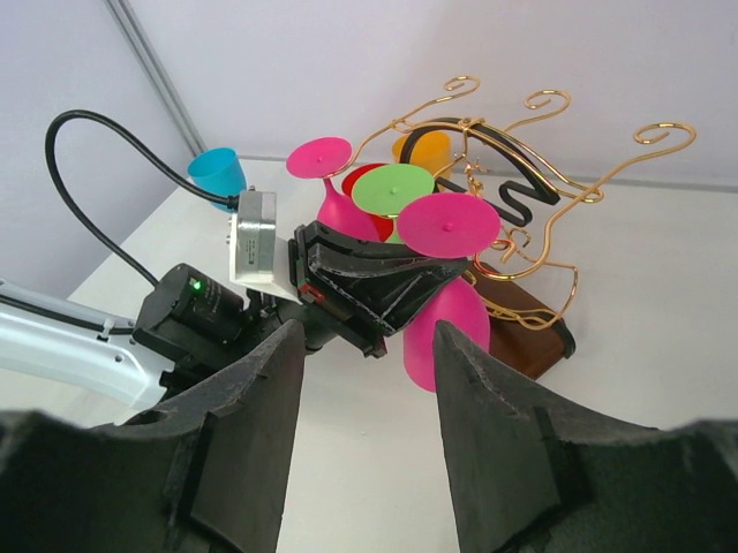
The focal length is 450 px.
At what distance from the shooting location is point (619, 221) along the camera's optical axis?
69.3cm

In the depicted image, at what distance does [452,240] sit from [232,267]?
150 millimetres

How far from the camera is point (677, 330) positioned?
0.56 metres

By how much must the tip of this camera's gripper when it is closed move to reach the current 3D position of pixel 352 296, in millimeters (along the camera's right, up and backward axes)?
(-13, 2, -176)

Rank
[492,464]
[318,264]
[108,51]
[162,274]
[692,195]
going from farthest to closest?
[108,51] > [162,274] > [692,195] > [318,264] > [492,464]

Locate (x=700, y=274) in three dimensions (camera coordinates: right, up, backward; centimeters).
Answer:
(44.2, 0.2, -60.2)

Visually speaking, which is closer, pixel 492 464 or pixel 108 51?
pixel 492 464

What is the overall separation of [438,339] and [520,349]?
0.47 metres

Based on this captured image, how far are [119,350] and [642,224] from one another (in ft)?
2.33

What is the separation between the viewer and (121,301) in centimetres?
80.1

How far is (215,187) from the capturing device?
2.380 ft

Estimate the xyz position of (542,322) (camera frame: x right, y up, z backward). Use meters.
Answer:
(0.204, -0.055, -0.540)

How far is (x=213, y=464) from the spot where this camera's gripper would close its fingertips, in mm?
90

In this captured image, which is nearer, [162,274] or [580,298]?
[580,298]

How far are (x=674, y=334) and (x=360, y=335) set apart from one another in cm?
43.9

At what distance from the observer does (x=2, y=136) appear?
2.496ft

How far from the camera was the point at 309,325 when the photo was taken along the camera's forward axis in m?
0.34

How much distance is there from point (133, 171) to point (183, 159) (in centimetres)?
14.7

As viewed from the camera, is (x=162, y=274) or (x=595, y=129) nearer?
(x=595, y=129)

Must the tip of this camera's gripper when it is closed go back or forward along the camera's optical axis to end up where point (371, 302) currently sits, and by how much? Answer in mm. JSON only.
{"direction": "forward", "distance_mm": 191}

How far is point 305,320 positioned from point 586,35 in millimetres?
596

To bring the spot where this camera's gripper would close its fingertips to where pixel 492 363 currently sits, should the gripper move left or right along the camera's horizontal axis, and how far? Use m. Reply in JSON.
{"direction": "right", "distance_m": 0.029}

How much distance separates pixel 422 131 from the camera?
49.1 centimetres

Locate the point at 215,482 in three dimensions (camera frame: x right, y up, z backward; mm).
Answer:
(-22, -29, -63)

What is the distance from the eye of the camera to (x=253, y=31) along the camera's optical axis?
83.2cm

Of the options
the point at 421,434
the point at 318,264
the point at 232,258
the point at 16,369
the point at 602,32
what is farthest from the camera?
the point at 602,32

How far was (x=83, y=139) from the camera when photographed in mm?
884
